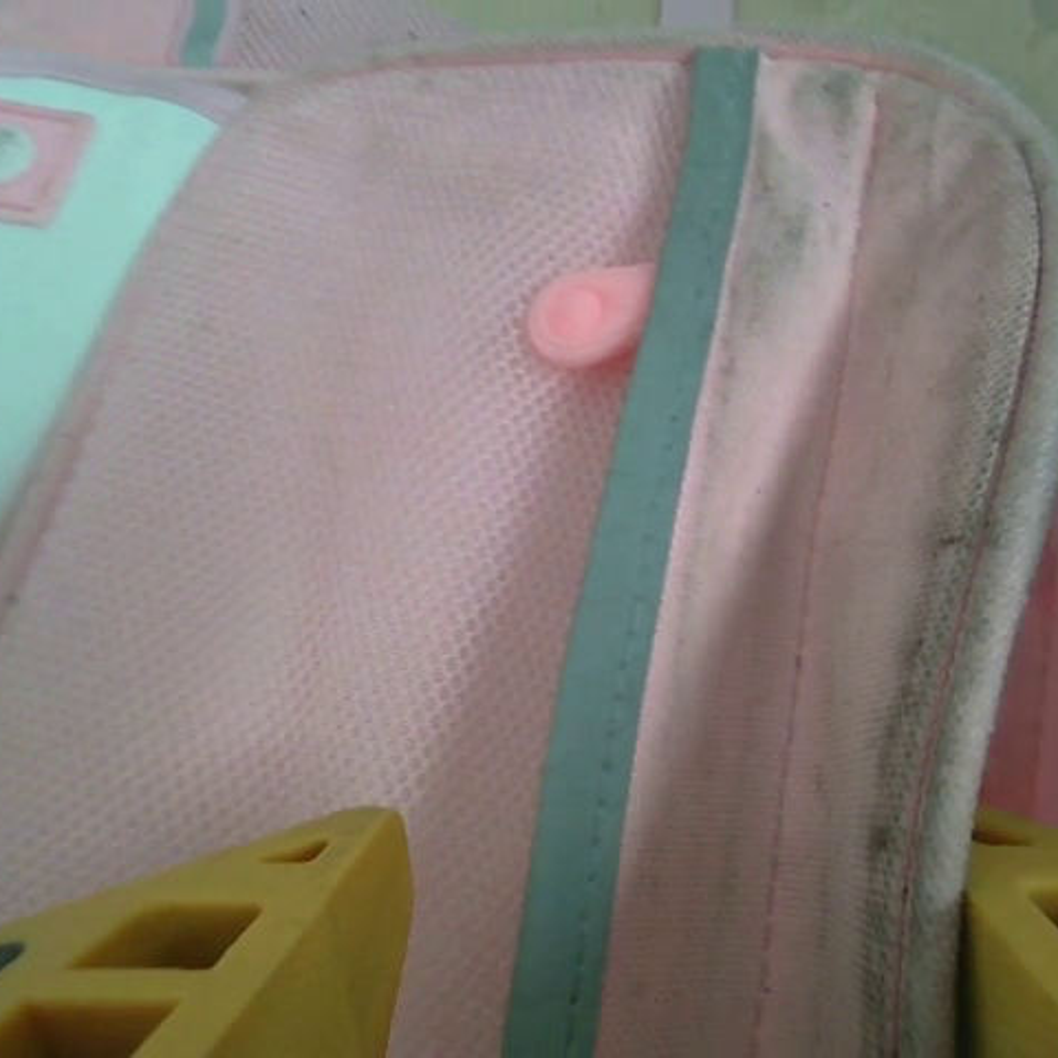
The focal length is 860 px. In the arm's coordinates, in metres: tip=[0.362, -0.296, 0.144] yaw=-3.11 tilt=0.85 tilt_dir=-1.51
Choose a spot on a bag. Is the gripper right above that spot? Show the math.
Bag: pixel (688, 627)
Where the gripper would land: (635, 837)
Error right in the image: about 0.006 m
Error up in the image: about 0.024 m
Image right, in the arm's axes = (cos(yaw), sin(yaw)) = (cos(-3.11), sin(-3.11)) = (-1.000, -0.032)
Image up, in the arm's axes = (-sin(yaw), cos(yaw)) = (0.032, -1.000)
Move = error right * image right + error up * image up = 0.006 * (-1.000, -0.032) + 0.024 * (0.032, -1.000) = (-0.005, -0.024) m
New position = tip + move = (0.362, -0.296) + (-0.005, -0.024) = (0.357, -0.320) m
Length of the move = sqrt((-0.005)^2 + (-0.024)^2) = 0.025 m
Lined up (within 0.02 m)? 0.025 >= 0.02, so no
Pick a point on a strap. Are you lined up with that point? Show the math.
Strap: pixel (693, 247)
Where the gripper would land: (635, 837)
Error right in the image: about 0.007 m
Error up in the image: about 0.074 m
Image right, in the arm's axes = (cos(yaw), sin(yaw)) = (cos(-3.11), sin(-3.11)) = (-1.000, -0.032)
Image up, in the arm's axes = (-sin(yaw), cos(yaw)) = (0.032, -1.000)
Move = error right * image right + error up * image up = 0.007 * (-1.000, -0.032) + 0.074 * (0.032, -1.000) = (-0.005, -0.074) m
New position = tip + move = (0.362, -0.296) + (-0.005, -0.074) = (0.357, -0.370) m
Length of the move = sqrt((-0.005)^2 + (-0.074)^2) = 0.074 m
Lined up (within 0.02 m)? 0.074 >= 0.02, so no
